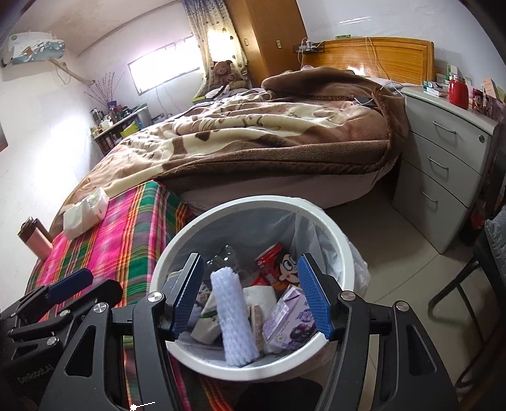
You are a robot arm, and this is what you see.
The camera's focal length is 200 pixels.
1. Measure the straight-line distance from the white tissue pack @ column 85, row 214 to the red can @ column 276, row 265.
roughly 43.9 cm
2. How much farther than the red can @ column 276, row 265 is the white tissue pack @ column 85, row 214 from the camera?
roughly 8.0 cm
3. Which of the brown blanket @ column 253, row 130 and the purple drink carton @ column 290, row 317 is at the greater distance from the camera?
the brown blanket
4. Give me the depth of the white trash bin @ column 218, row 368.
roughly 12.6 cm
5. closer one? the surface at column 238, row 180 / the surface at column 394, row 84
the surface at column 238, row 180
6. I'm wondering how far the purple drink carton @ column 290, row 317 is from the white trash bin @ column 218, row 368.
roughly 9.5 cm
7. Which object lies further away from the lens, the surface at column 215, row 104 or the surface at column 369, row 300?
the surface at column 215, row 104
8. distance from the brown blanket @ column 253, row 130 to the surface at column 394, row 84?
roughly 71.1 cm
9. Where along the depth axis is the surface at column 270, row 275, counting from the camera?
roughly 26.6 cm
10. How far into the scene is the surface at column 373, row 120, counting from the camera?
roughly 55.0 cm
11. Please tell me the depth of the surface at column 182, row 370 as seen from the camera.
roughly 15.3 cm
